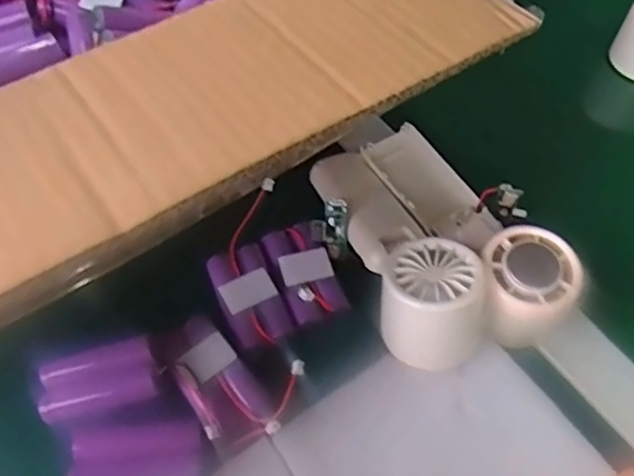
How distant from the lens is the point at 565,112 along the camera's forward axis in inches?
22.43

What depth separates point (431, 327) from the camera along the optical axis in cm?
33.3

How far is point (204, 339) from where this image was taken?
35.5 cm

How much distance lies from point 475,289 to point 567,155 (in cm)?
31.1

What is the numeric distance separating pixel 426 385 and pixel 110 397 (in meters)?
0.172

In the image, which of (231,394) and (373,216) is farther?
(373,216)

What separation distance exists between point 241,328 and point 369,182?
12.9cm

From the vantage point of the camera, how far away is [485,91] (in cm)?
57.0

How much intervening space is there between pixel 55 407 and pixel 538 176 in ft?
1.512

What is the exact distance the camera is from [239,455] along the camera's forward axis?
32.9 cm

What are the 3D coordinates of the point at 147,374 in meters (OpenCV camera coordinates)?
(-0.091, 0.073, 0.338)

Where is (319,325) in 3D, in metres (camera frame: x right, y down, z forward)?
(0.002, 0.051, 0.368)

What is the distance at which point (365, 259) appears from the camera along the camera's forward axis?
377 mm

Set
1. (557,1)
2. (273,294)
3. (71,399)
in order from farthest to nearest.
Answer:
1. (557,1)
2. (273,294)
3. (71,399)

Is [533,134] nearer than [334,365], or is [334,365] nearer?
[334,365]

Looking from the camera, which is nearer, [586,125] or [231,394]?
[231,394]

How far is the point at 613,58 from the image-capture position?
20.69 inches

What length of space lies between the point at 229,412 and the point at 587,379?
208 millimetres

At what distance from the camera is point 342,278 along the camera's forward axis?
0.386 metres

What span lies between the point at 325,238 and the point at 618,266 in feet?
1.171

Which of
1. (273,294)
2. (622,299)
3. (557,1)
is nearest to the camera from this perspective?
(273,294)

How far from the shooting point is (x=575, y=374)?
1.214ft

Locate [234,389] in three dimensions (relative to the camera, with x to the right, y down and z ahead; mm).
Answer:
(-45, 83, 345)
